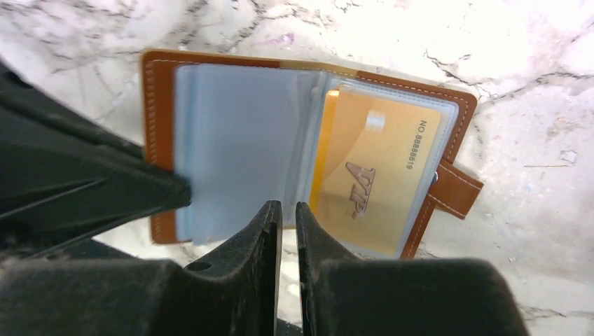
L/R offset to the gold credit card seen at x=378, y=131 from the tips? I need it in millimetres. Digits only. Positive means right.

+43

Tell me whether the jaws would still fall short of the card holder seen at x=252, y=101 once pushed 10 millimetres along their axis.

yes

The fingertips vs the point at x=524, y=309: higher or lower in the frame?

higher

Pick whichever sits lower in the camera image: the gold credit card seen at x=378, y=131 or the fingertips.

the fingertips

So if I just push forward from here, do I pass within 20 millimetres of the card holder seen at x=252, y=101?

no

